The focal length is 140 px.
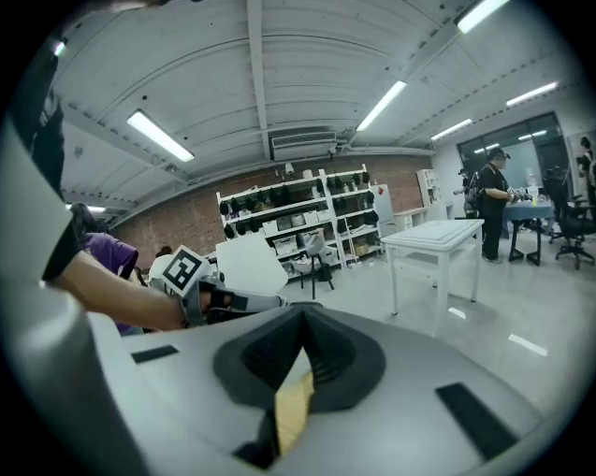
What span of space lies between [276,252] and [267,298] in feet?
8.12

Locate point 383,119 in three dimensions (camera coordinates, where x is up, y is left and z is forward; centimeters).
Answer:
(269.7, -190.8, 232.2)

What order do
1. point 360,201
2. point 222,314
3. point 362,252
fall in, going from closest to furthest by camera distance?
1. point 222,314
2. point 362,252
3. point 360,201

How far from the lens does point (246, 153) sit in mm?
2920

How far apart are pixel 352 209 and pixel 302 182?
1503mm

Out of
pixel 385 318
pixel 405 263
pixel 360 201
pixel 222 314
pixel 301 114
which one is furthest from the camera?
pixel 360 201

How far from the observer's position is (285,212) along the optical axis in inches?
117.28

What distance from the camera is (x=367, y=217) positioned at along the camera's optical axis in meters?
2.82

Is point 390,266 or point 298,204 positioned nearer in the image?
point 390,266

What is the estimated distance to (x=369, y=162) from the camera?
138.82 inches

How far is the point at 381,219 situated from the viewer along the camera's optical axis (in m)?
2.90

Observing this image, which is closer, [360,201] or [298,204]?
[298,204]

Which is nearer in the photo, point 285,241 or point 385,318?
point 385,318

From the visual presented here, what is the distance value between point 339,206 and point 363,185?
2.906 feet

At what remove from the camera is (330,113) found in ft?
6.94

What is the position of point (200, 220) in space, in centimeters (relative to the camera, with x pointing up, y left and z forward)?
(43.5, 239.7, 309.1)

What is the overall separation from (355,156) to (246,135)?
291.3 cm

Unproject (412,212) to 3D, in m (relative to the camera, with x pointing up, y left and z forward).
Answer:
(0.674, -3.031, 3.108)

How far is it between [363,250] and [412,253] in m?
1.73

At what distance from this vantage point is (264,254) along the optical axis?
41.5 centimetres

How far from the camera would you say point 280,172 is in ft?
9.31

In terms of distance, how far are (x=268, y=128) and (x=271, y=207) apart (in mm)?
1410

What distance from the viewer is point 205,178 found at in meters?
2.97
